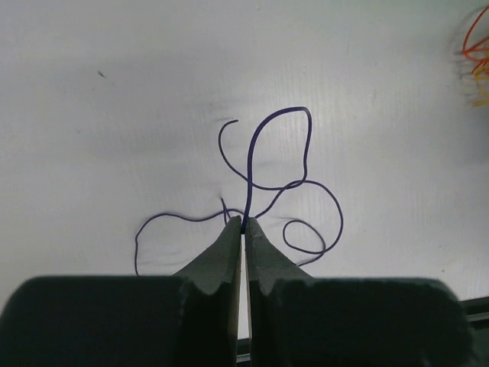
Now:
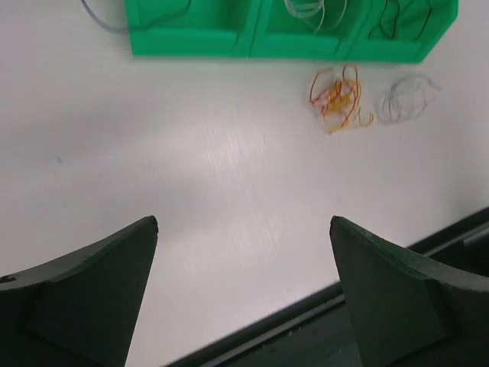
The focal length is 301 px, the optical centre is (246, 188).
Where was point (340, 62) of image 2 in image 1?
out of view
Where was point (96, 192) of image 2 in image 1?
[140, 125]
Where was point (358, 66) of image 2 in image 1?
out of view
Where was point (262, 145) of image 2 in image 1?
[369, 105]
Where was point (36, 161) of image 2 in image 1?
[74, 70]
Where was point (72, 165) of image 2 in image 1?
[117, 84]
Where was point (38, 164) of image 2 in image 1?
[77, 75]
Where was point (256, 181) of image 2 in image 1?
[348, 154]
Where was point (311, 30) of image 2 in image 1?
out of view
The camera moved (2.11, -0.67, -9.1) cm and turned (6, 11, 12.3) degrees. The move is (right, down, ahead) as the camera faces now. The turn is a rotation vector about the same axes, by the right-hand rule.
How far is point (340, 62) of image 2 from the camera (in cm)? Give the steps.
In image 1: out of view, so can't triangulate
Estimated depth ≈ 38.8 cm
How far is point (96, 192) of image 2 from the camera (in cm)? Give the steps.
In image 1: (140, 125)
Lens distortion: small
Without the rotation = (140, 125) rotated by (-6, -11, -12.3) degrees = (63, 185)
Disparity in x = 63 − 96 = -33 px
Pixels from centre = 63 − 246 = -183 px
Depth = (focal length × move right − pixels from centre × move ahead) ÷ disparity = (301 × 2.11 − (-183) × (-9.1)) ÷ (-33) = (635.11 − 1665.3) ÷ (-33) = -1030.19 ÷ (-33) = 31.2 cm
